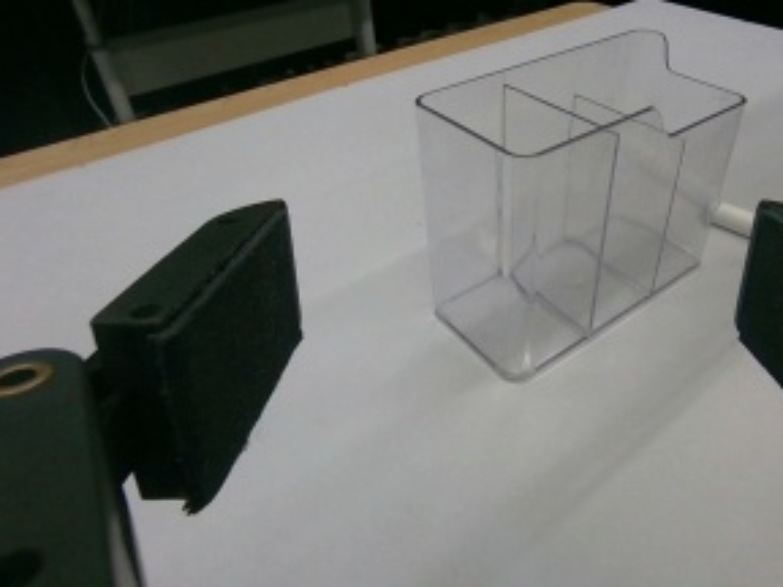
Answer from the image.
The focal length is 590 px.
the organiser width across = 133 millimetres
depth to the organiser = 189 millimetres
